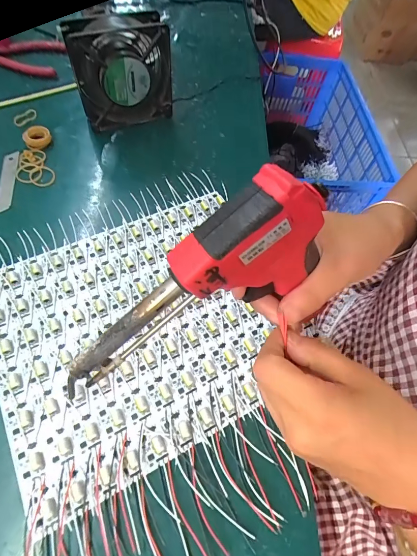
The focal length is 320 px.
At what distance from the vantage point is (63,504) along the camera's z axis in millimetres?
243

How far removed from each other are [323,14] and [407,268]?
3.662 ft

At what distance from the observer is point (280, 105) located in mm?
1313

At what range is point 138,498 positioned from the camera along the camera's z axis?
0.249 m

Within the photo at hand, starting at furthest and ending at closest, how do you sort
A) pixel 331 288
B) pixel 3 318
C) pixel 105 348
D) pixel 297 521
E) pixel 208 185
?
pixel 208 185
pixel 3 318
pixel 297 521
pixel 331 288
pixel 105 348

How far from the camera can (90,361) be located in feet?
0.611

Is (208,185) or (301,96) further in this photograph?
(301,96)

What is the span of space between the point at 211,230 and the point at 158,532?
0.233 metres

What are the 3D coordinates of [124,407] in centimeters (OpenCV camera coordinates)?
(-7.4, 11.4, 28.0)

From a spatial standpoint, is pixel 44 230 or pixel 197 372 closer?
pixel 197 372

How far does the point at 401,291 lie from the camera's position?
24.8 centimetres

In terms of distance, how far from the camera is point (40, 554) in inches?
9.02

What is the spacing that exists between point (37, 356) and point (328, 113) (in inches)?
52.48

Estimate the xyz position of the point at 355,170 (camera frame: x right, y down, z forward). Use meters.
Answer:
(0.499, -0.368, 1.080)

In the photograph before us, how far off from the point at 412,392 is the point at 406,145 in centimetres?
209.5

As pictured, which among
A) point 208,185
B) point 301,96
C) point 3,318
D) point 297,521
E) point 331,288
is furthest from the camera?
point 301,96

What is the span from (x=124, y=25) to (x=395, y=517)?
52.1 cm

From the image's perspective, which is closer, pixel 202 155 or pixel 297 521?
pixel 297 521

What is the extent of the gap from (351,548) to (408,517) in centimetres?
20.0

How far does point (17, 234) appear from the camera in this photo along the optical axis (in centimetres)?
35.5

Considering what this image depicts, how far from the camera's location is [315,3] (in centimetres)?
87.9

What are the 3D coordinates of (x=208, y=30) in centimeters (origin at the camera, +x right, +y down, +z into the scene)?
(0.0, -45.9, 58.9)

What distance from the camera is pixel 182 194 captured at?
40.2cm
